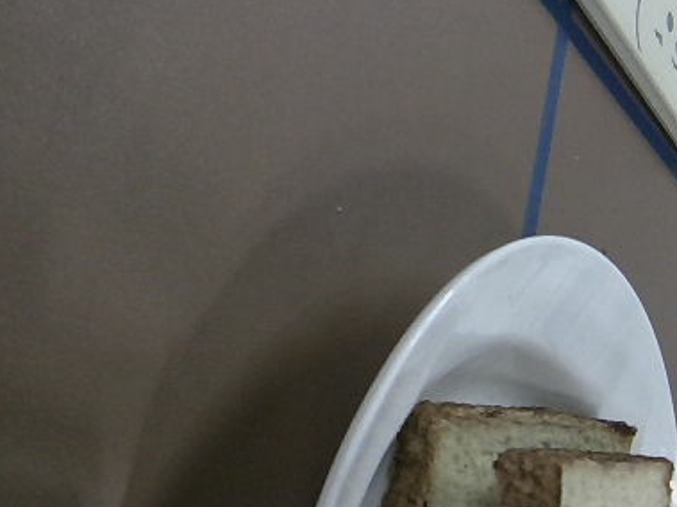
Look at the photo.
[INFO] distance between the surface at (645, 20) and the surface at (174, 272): 30.3 centimeters
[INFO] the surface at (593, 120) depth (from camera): 35.2 centimeters
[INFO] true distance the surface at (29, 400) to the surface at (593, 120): 27.1 centimeters
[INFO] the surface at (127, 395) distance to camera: 17.1 centimeters
